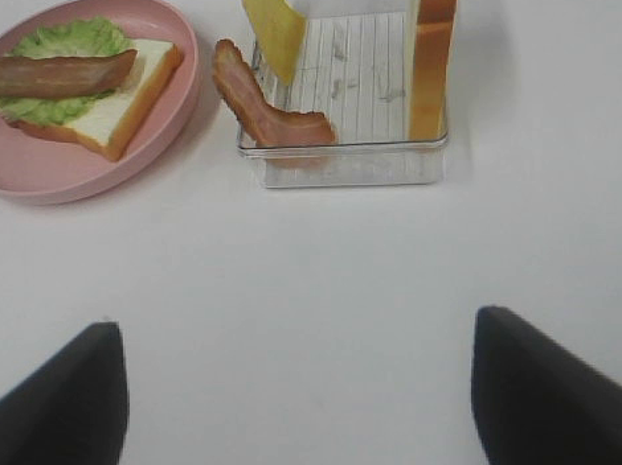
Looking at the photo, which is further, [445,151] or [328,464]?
[445,151]

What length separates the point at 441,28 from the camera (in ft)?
1.188

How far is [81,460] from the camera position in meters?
0.099

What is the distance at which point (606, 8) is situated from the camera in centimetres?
48.8

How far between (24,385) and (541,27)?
0.480m

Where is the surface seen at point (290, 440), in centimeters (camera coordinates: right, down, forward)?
(-1.1, 11.1, 36.3)

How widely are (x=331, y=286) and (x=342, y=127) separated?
0.125 metres

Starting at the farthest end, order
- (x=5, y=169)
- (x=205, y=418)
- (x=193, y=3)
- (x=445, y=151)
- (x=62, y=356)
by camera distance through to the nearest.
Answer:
(x=193, y=3) > (x=5, y=169) > (x=445, y=151) > (x=205, y=418) > (x=62, y=356)

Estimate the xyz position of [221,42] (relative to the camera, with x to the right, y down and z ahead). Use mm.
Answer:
(-55, -117, 399)

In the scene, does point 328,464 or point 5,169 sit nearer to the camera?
point 328,464

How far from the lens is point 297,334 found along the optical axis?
39.3 cm

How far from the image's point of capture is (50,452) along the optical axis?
8.7 cm

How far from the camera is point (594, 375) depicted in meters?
0.093

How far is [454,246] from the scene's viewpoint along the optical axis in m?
0.407

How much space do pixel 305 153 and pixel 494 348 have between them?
12.18 inches

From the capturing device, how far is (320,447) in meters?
0.359

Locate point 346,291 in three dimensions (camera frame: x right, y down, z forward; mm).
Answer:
(21, 35, 403)

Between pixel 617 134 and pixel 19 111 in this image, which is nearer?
pixel 617 134

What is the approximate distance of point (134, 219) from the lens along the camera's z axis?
1.499 ft

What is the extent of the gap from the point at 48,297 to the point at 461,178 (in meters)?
0.281

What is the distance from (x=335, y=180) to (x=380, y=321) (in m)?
0.101

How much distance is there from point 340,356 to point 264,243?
0.092 m

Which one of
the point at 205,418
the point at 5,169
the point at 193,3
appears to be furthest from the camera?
the point at 193,3
